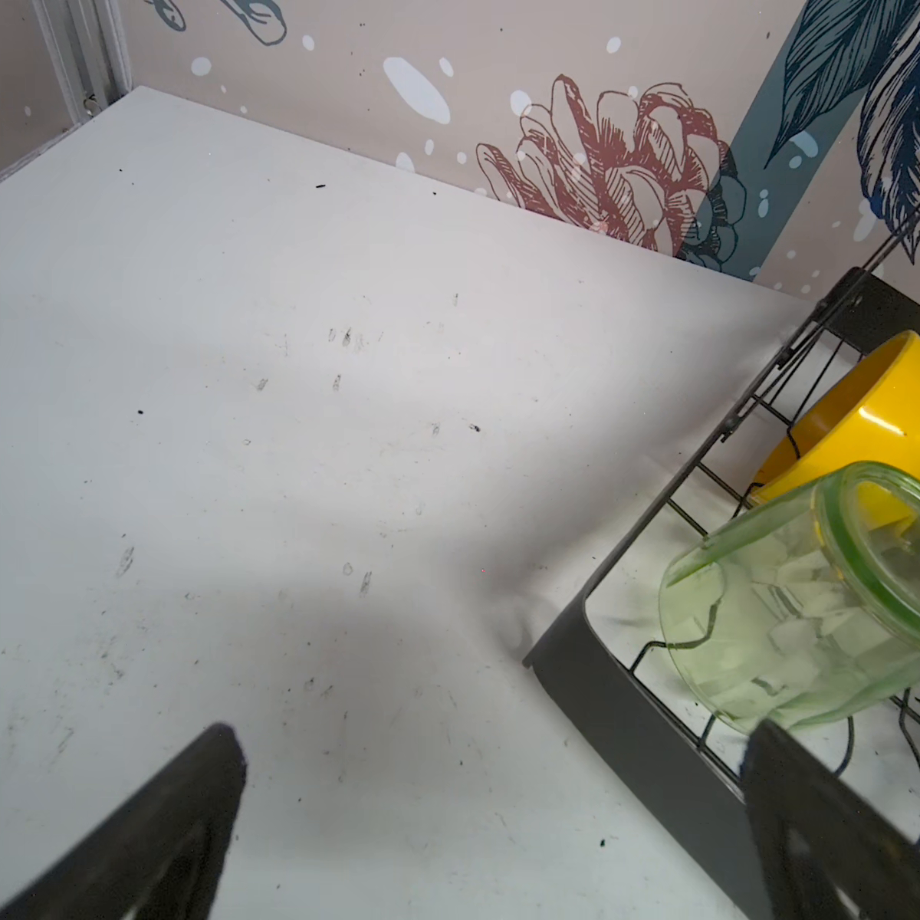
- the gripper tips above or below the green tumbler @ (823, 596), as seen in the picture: Below.
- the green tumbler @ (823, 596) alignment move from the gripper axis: 4.6 inches to the right and 1.4 inches down.
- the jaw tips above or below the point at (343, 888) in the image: Above.
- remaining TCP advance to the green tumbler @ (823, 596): 3.0 inches.
